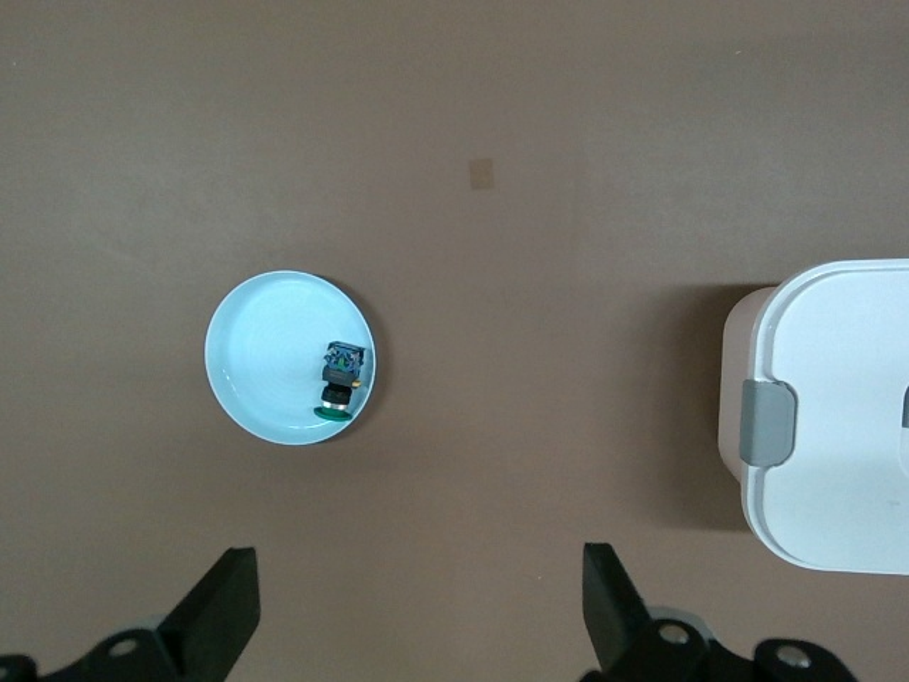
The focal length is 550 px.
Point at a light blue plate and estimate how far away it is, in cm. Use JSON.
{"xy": [273, 327], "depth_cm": 58.8}
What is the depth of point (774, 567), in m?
0.573
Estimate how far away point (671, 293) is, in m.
0.548
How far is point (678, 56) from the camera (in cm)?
51.9
